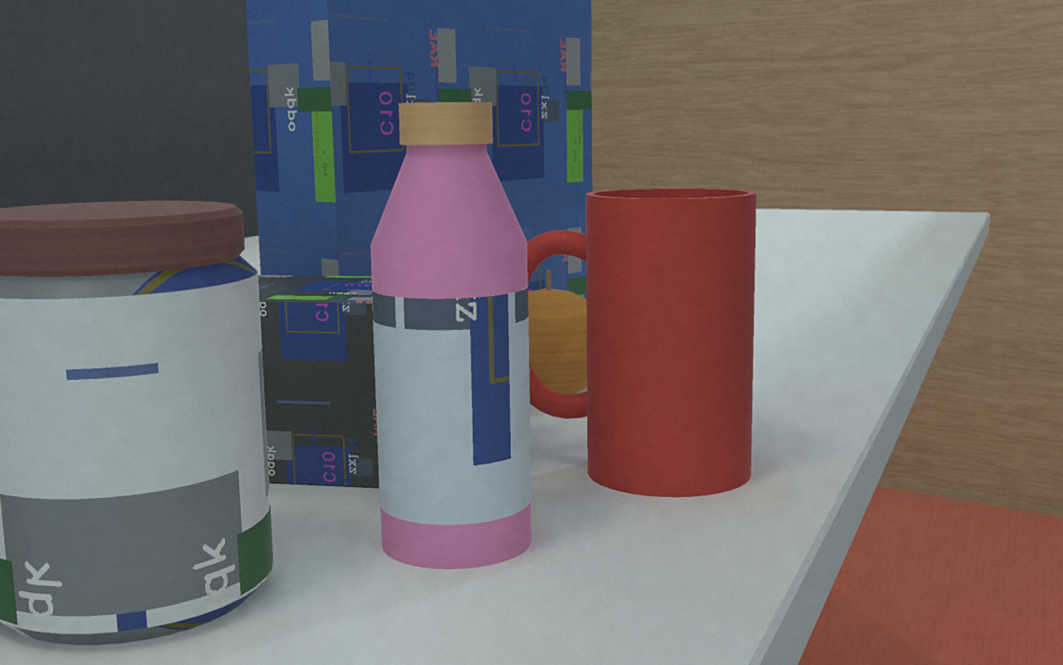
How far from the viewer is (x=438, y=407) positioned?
378 mm

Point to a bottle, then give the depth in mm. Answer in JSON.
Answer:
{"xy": [451, 349], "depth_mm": 375}

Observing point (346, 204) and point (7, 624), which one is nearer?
point (7, 624)

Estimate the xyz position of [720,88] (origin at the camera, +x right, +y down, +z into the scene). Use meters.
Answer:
(0.526, -0.678, 3.340)

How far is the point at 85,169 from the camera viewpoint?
124.9cm

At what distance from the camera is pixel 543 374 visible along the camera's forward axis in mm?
596

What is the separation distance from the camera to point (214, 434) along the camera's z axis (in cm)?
33.7

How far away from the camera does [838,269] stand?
44.05 inches

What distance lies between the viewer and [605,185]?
3608 millimetres

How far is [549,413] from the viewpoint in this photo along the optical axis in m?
0.491

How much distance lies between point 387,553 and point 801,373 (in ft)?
1.120

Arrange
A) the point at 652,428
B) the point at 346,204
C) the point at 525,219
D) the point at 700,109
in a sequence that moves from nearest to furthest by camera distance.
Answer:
the point at 652,428 < the point at 346,204 < the point at 525,219 < the point at 700,109

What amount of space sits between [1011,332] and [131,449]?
2.956 m

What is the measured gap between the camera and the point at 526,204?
0.653 m

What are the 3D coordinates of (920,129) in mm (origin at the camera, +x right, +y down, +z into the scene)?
(984, -513, 3034)

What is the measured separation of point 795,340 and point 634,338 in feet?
1.137

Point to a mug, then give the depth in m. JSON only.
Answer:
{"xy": [663, 338], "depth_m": 0.447}

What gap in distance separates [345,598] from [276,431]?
0.128 m

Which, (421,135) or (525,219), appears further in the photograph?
(525,219)
